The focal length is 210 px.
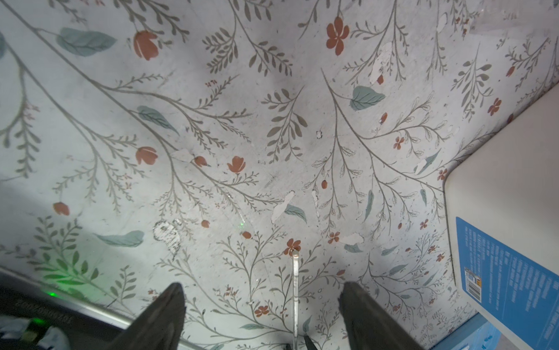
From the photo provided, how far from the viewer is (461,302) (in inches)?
16.87

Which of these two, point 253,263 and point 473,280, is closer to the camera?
point 253,263

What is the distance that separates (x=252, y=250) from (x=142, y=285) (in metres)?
0.088

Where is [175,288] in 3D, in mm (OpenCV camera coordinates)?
(-41, 42, 80)

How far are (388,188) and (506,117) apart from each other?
0.524ft

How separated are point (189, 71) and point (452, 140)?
25.7 cm

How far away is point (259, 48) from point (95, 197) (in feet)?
0.428

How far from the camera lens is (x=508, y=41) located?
0.668 ft

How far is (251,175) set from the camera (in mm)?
155

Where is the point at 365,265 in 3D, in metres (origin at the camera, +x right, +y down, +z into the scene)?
(0.102, 0.102, 0.259)

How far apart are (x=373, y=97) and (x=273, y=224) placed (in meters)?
0.127

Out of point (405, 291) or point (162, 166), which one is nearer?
point (162, 166)

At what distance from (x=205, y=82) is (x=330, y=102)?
0.292 feet

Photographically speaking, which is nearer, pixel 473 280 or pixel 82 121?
pixel 82 121

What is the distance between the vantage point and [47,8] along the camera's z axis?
3.38 inches

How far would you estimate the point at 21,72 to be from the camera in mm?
89

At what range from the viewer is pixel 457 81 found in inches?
7.83

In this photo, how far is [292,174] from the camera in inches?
6.66

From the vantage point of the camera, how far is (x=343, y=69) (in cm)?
15.2

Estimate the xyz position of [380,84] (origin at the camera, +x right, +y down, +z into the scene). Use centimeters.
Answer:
(7.8, -6.6, 16.9)

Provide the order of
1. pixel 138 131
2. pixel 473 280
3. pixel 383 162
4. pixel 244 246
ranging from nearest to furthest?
pixel 138 131 → pixel 244 246 → pixel 383 162 → pixel 473 280

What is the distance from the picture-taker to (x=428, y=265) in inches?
12.59

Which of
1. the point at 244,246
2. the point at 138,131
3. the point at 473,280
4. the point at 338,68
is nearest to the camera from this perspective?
the point at 138,131
